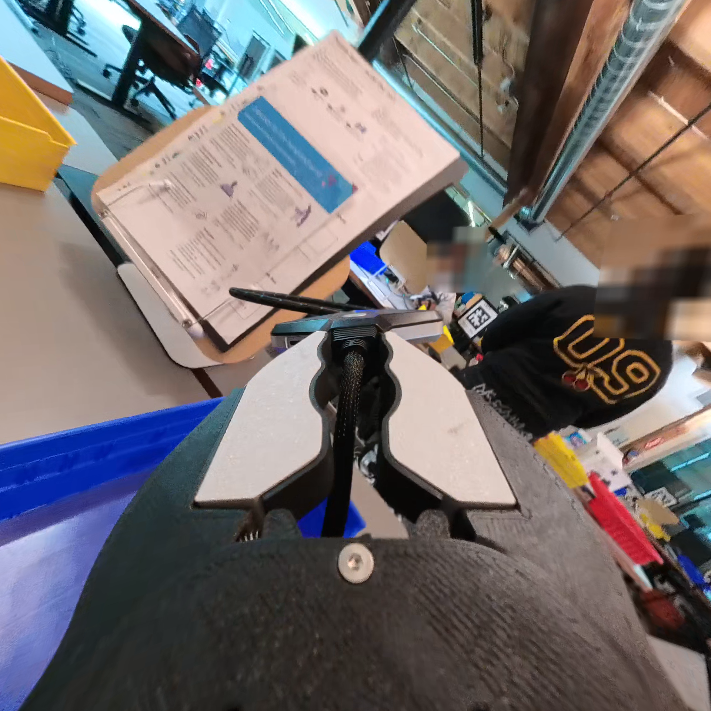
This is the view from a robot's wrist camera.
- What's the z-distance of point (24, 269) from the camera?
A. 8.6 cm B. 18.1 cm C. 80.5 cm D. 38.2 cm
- D. 38.2 cm
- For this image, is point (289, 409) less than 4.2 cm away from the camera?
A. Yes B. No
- B. No
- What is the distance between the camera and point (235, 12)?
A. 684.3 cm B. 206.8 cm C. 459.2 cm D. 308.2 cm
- C. 459.2 cm
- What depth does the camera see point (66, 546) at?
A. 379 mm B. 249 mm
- B. 249 mm
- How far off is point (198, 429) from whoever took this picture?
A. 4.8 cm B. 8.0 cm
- B. 8.0 cm
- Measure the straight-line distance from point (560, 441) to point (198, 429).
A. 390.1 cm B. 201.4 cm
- B. 201.4 cm
